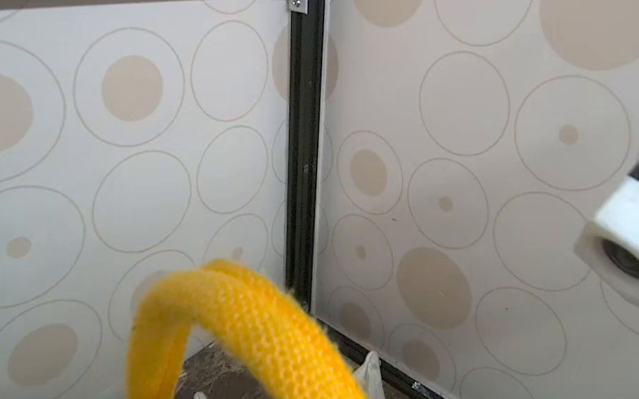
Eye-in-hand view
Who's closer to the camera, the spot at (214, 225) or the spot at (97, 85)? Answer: the spot at (97, 85)
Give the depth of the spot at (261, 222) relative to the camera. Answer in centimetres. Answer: about 65.4 cm
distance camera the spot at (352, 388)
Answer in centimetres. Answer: about 10.1 cm
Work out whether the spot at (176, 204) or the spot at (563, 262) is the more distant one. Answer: the spot at (176, 204)
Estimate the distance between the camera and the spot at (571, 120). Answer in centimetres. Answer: about 40.9 cm
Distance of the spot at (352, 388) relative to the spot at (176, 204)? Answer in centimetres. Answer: about 47.2 cm
